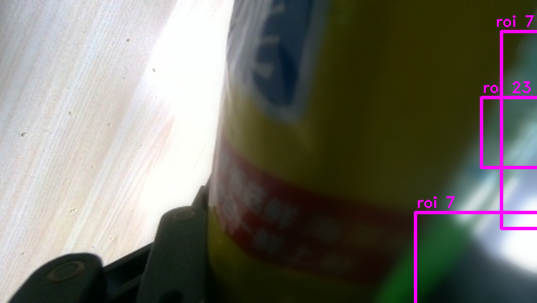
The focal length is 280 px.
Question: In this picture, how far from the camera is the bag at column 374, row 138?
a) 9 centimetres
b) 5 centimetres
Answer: b

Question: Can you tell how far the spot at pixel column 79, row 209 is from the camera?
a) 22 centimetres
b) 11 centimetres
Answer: a

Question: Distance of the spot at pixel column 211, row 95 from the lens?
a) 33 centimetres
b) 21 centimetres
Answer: a

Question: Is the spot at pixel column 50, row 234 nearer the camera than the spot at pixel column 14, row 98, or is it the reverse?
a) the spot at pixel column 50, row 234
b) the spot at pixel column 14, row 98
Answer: b

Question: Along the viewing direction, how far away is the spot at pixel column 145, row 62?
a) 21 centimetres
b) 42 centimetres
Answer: a

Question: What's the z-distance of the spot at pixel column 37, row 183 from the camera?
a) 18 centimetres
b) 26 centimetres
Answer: a

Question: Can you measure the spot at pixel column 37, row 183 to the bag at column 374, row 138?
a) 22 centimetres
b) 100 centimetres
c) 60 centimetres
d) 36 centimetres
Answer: a

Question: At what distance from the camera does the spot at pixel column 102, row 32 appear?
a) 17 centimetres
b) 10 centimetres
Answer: a

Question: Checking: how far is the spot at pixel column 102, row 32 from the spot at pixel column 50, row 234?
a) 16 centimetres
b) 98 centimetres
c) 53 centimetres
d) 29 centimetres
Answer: a

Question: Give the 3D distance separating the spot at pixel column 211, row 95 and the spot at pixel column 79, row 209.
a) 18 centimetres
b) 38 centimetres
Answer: a

